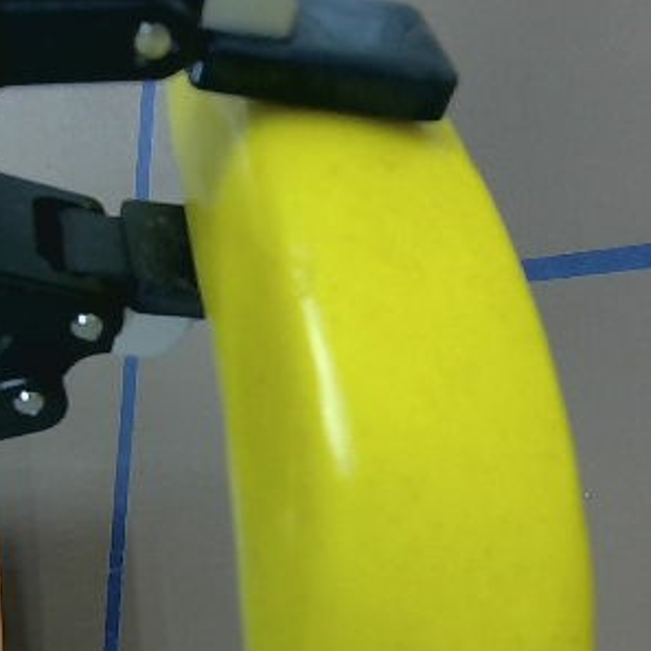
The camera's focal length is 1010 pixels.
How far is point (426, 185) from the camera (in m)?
0.159
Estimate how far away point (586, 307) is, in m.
0.410
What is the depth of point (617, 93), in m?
0.416
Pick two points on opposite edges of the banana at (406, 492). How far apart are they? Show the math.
Real span ≈ 4.9 cm
Edge pixels: (234, 505), (577, 480)
Span in the image = √((577 − 234)² + (505 − 480)²) = 344 px
